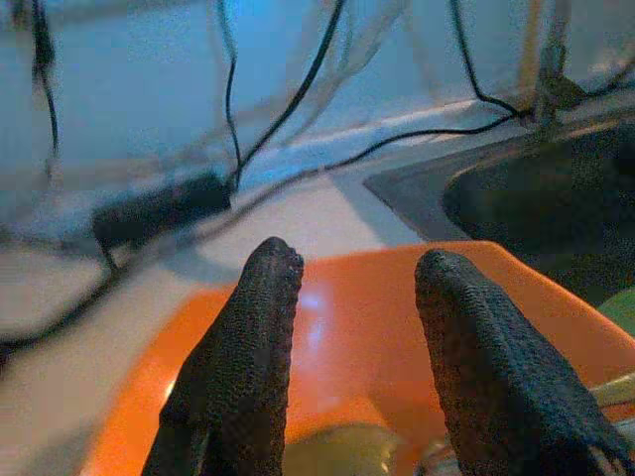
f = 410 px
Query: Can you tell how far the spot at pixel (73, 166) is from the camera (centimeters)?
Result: The camera is 40.4 cm from the spot at pixel (73, 166).
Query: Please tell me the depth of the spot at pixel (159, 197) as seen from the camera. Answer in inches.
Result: About 16.0 in from the camera.
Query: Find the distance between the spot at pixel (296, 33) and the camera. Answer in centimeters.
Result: Somewhere near 40.9 cm.
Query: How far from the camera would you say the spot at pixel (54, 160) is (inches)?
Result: It's about 15.6 in away.
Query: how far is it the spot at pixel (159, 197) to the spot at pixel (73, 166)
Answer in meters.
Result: Looks like 0.092 m.
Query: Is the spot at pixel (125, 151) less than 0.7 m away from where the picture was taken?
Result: Yes
